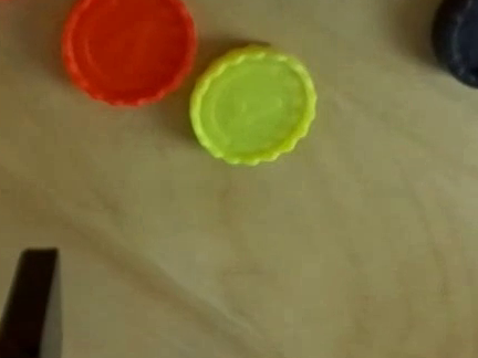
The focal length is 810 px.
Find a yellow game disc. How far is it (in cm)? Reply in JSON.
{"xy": [255, 92], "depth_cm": 20.4}
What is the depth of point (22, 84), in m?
0.202
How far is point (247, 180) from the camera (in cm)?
22.4
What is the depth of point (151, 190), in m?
0.223
